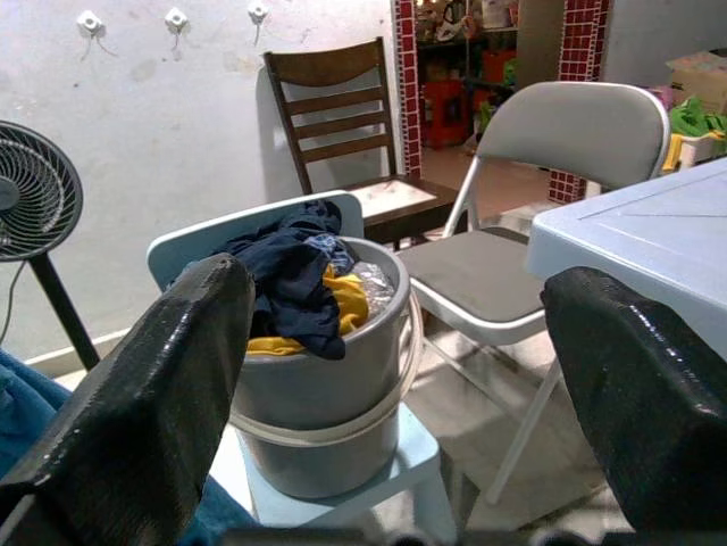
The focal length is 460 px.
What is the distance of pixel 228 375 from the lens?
8.8 cm

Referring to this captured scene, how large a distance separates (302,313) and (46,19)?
124.0 centimetres

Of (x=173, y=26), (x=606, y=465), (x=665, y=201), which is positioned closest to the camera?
(x=606, y=465)

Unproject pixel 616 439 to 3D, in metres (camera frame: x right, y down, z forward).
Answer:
(0.042, 0.029, 0.077)

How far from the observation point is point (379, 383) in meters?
0.62

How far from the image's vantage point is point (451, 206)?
4.414ft

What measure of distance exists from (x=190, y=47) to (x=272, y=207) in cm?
84.0

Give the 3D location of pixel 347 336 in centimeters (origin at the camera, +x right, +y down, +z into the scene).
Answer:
(-2.1, 8.0, 54.6)

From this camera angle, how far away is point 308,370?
0.53 m

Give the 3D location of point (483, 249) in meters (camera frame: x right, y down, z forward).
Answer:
(0.287, -0.046, 1.112)

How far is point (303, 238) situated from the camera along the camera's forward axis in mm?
701

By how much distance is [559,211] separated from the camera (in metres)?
0.39

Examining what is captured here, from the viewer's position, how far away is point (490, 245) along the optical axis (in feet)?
3.74

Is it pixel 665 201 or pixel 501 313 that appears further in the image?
pixel 501 313

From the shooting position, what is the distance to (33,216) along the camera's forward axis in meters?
0.92

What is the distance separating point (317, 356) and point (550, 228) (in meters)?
0.29

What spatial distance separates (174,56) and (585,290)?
1.53m

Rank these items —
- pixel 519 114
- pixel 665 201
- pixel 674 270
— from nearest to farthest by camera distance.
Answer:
pixel 674 270
pixel 665 201
pixel 519 114

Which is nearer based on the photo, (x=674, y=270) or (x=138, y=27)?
(x=674, y=270)

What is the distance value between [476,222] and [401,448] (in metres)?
0.69

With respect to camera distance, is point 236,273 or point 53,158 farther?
point 53,158

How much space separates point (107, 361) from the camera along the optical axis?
66 millimetres
